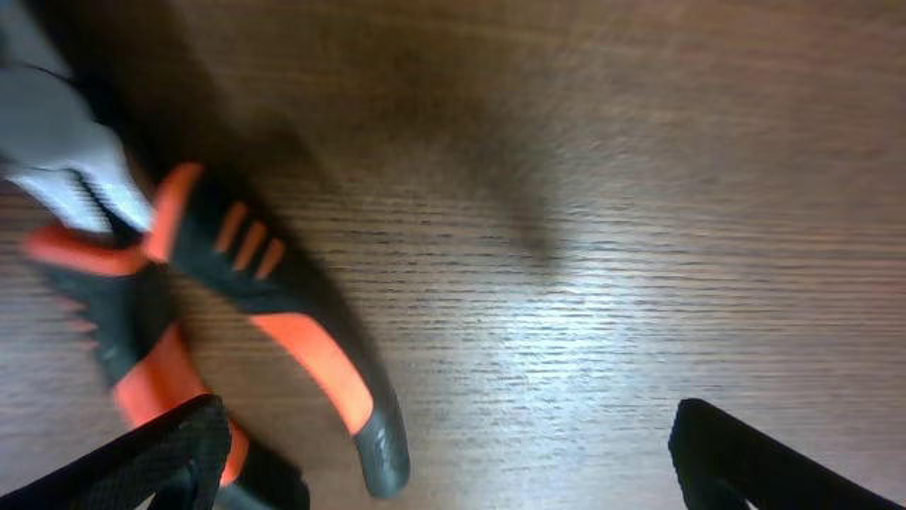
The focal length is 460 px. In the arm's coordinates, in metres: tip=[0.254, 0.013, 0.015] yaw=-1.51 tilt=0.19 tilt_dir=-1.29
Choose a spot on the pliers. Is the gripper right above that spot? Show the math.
Pliers: pixel (196, 228)
Going straight down, the gripper lands at: (429, 347)
Gap right in the picture: about -0.045 m
Gap up in the picture: about 0.041 m
Picture right, in the arm's axes = (cos(yaw), sin(yaw)) = (cos(-1.51), sin(-1.51)) = (0.061, -0.998)
Picture up, in the arm's axes = (-sin(yaw), cos(yaw)) = (0.998, 0.061)
Move = gap right * picture right + gap up * picture up = -0.045 * (0.061, -0.998) + 0.041 * (0.998, 0.061) = (0.038, 0.047) m
Target = tip + move = (0.254, 0.013) + (0.038, 0.047) = (0.292, 0.060) m
Length of the move = sqrt(0.038^2 + 0.047^2) = 0.060 m
Lined up (within 0.02 m)? 0.060 >= 0.02, so no
